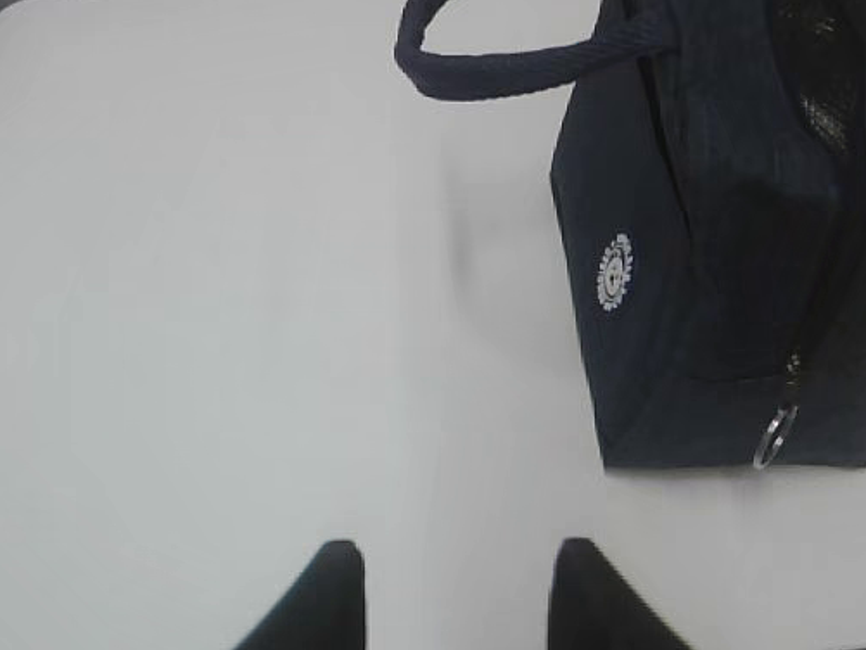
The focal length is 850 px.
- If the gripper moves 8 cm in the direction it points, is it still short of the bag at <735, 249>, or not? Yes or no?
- Yes.
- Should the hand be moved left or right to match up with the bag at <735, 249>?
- right
